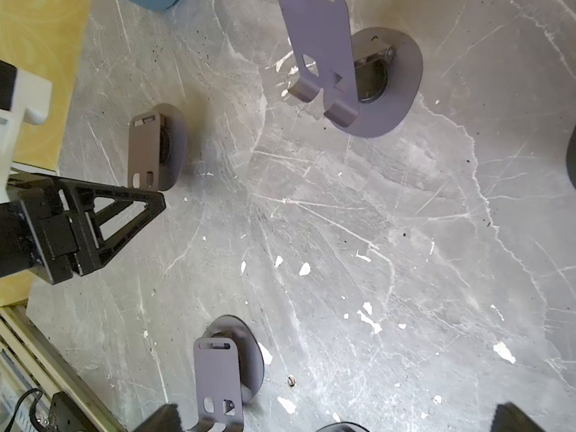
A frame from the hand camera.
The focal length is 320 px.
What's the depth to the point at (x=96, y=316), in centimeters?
46.4 centimeters
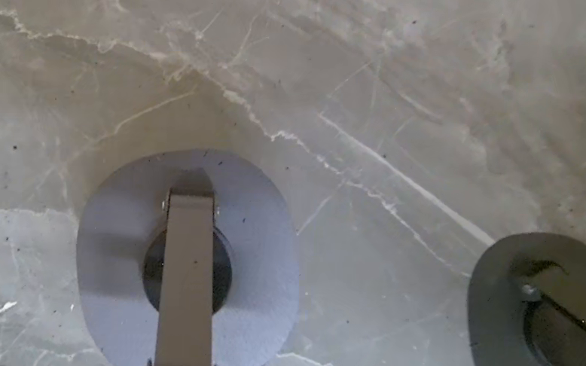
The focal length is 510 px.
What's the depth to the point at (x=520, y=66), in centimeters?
29.5 centimeters
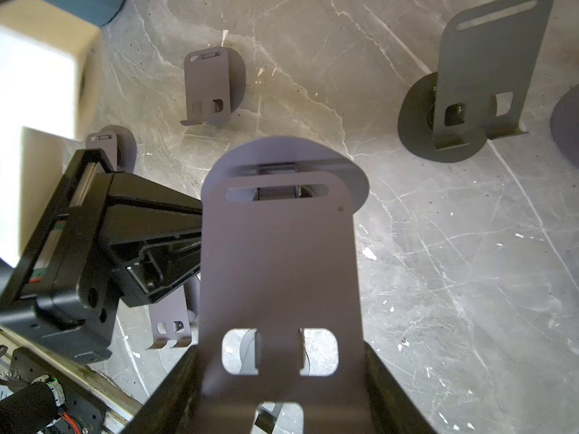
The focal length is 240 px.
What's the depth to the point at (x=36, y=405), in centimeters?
30.9 centimeters
